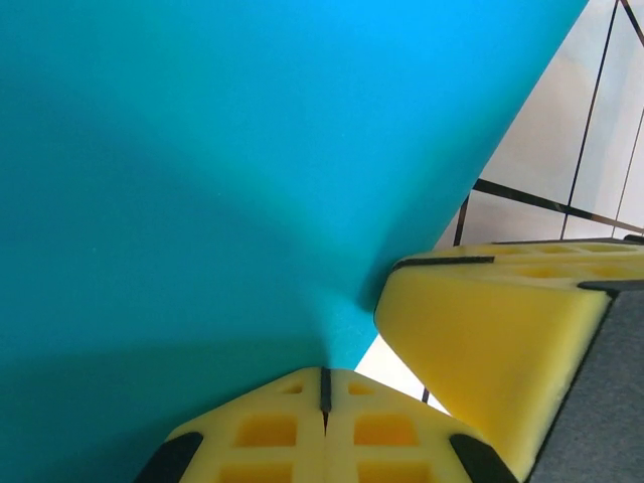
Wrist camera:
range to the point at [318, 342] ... 0.087 metres
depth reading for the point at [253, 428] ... 0.071 metres
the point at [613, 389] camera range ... 0.063 metres
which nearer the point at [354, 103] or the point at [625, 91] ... the point at [354, 103]
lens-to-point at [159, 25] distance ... 0.054 metres
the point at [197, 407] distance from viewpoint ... 0.071 metres
